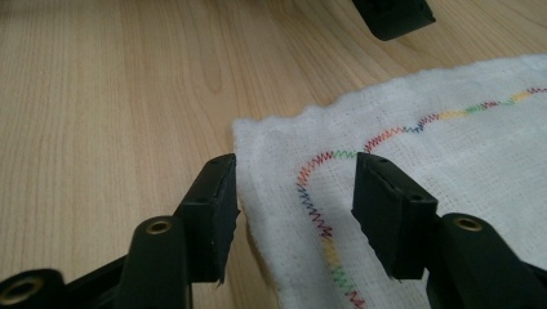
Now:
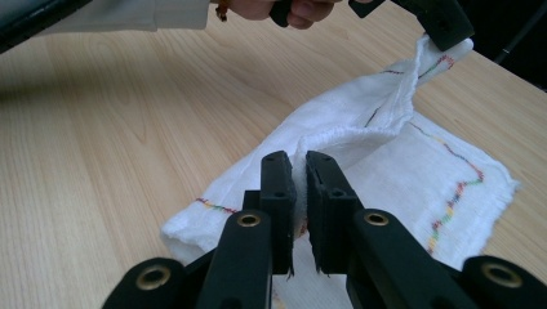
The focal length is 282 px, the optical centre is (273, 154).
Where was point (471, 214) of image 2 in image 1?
out of view
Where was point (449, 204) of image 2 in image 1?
out of view
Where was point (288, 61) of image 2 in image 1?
[484, 37]
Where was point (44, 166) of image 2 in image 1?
[77, 202]
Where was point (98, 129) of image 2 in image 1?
[169, 138]
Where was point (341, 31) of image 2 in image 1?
out of view
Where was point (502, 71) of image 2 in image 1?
out of view
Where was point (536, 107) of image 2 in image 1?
out of view
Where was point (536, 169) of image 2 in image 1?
out of view
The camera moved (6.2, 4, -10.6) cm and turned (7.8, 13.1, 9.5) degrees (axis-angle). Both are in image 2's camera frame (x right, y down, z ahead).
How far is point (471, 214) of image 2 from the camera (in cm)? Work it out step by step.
Match in image 1: out of view, so can't triangulate
Depth by eye: about 22.4 cm
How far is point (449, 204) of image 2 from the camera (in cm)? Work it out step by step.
Match in image 1: out of view, so can't triangulate
Depth by eye: about 22.7 cm
